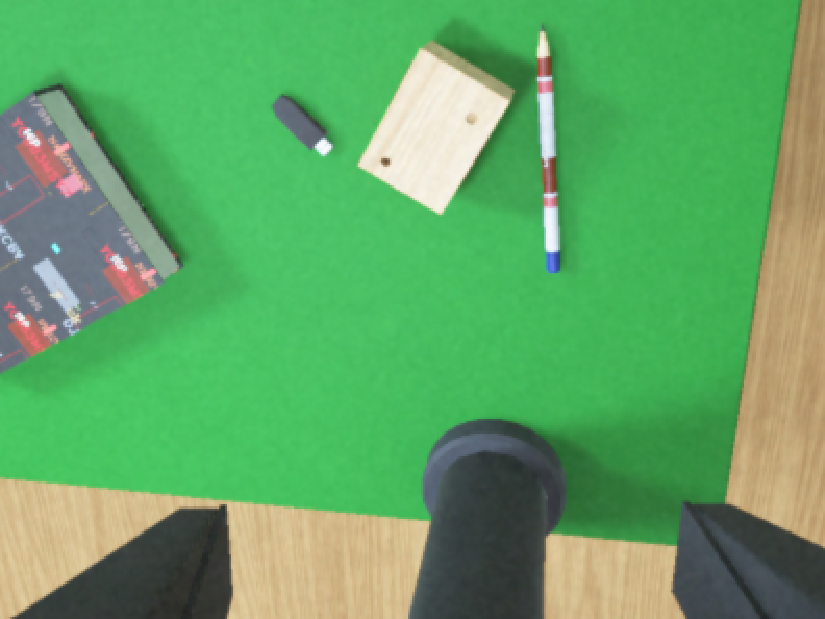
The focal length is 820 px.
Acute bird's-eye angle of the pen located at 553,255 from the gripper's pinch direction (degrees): 83
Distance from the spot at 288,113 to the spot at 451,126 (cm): 10
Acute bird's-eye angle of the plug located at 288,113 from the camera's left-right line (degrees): 44
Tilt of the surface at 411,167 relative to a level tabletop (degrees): 0
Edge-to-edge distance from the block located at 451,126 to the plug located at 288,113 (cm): 2
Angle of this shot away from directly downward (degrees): 26
